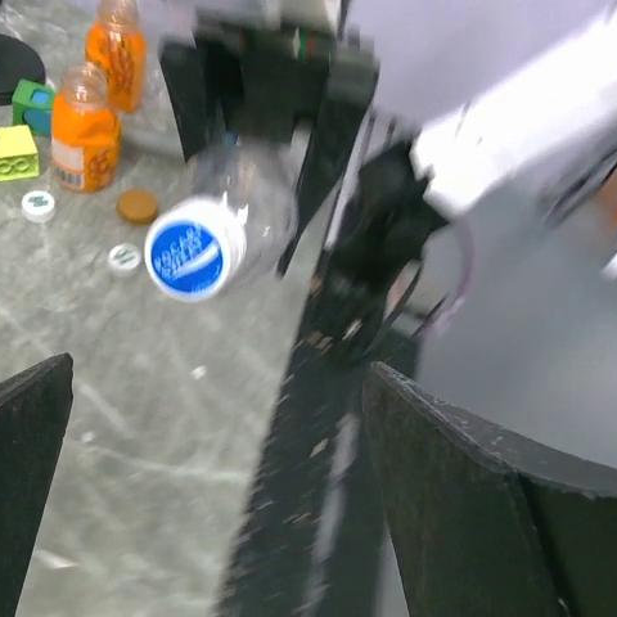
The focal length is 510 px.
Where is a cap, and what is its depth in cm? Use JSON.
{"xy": [194, 243], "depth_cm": 16.0}
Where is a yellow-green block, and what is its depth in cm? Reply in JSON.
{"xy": [12, 160], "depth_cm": 47.8}
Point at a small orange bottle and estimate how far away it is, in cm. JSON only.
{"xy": [115, 45], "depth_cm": 51.3}
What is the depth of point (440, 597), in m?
0.091
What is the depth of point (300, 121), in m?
0.263
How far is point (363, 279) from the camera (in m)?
0.507
